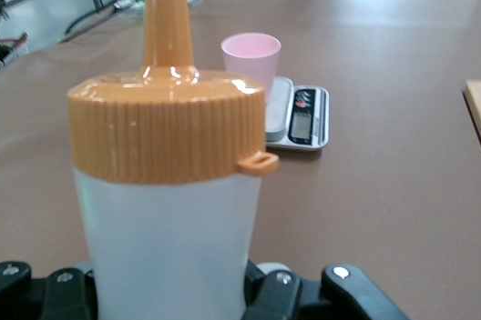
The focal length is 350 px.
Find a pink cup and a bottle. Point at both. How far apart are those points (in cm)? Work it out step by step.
Pink cup: pixel (256, 63), depth: about 43.7 cm
Bottle: pixel (170, 158), depth: about 7.3 cm
Offset in the image plane: about 9.9 cm
Depth offset = 43.7 - 7.3 = 36.4 cm
Distance = sqrt(offset in the image plane^2 + depth offset^2) = sqrt(9.9^2 + 36.4^2) = 37.7 cm
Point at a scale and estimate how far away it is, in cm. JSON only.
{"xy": [296, 111], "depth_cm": 50.8}
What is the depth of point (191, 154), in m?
0.07
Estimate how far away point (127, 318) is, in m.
0.09
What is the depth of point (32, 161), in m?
0.50
